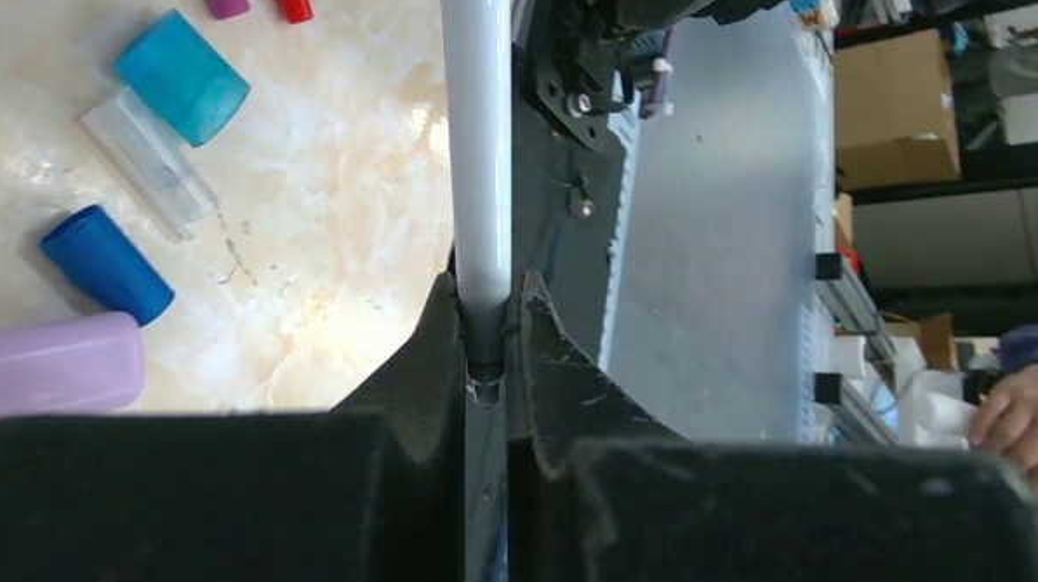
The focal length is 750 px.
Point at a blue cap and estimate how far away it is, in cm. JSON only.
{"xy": [89, 247], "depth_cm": 18.1}
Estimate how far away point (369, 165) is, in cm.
28.0
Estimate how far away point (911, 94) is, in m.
3.52
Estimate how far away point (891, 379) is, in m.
0.92
